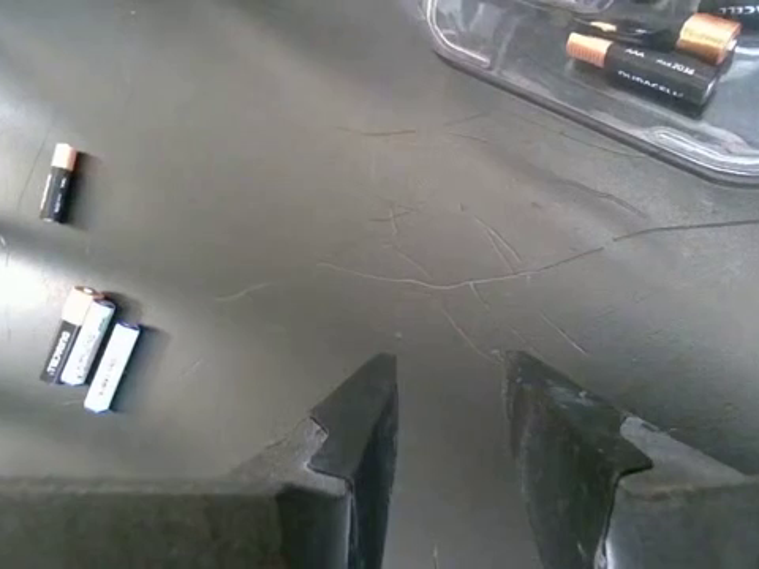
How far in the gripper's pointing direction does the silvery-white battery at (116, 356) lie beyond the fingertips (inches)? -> 4 inches.
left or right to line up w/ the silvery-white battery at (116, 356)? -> Left.
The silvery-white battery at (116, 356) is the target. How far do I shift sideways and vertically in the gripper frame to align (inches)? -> Left: 5 inches, down: 2 inches.
